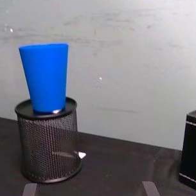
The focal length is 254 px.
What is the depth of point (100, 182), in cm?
33.8
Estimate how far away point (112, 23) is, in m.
0.660
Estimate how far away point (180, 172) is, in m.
0.328
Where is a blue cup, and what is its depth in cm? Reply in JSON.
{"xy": [46, 78], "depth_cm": 30.4}
